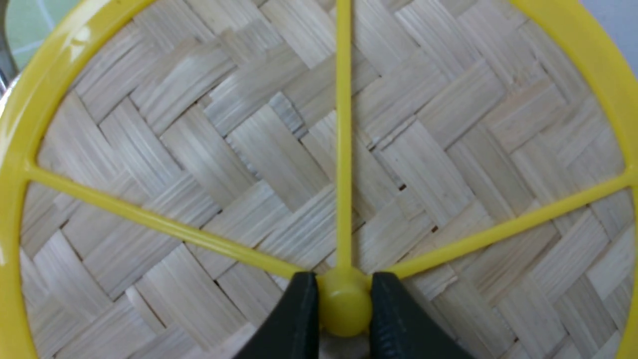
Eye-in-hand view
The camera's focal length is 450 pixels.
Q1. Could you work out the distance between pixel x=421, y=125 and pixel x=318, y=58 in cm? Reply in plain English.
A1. Roughly 3.2 cm.

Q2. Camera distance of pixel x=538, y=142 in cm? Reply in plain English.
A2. 12.1 cm, roughly.

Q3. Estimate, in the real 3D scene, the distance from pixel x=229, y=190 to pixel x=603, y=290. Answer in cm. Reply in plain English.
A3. Straight line: 10.2 cm.

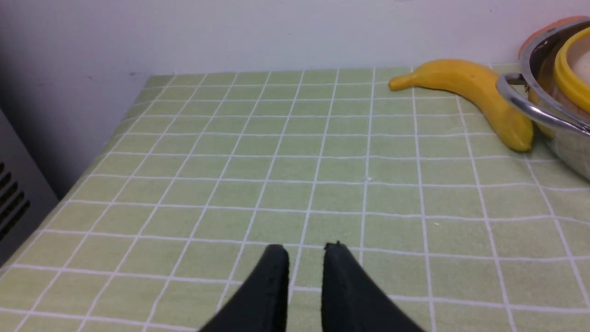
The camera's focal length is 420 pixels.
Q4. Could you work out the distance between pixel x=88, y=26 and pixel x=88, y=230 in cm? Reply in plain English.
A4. Roughly 35.6 cm.

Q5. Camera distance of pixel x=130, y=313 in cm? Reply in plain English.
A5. 29.2 cm, roughly.

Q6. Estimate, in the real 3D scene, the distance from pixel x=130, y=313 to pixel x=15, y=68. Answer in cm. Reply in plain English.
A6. Straight line: 54.8 cm.

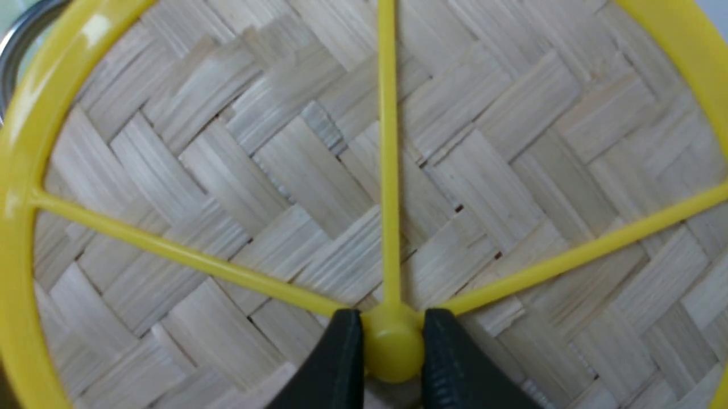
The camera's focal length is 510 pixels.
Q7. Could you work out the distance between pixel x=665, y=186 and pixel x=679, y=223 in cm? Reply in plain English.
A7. Roughly 1.0 cm.

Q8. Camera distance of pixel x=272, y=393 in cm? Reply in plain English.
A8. 12.3 cm, roughly.

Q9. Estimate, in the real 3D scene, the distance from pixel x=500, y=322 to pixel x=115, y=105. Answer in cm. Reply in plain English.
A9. Straight line: 10.5 cm.

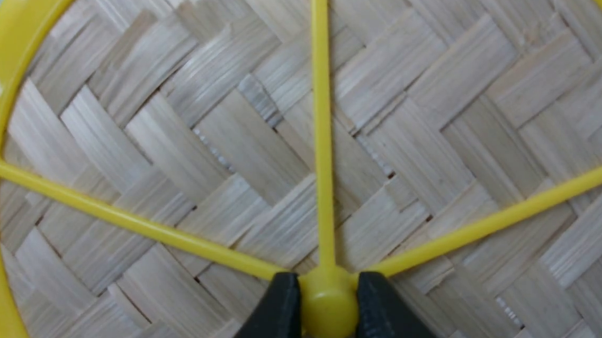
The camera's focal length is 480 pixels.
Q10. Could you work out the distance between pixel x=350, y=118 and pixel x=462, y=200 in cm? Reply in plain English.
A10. Roughly 3.5 cm.

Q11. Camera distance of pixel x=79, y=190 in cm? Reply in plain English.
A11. 12.7 cm, roughly.

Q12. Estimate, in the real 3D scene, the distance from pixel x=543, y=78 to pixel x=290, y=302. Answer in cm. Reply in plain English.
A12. Straight line: 8.3 cm.

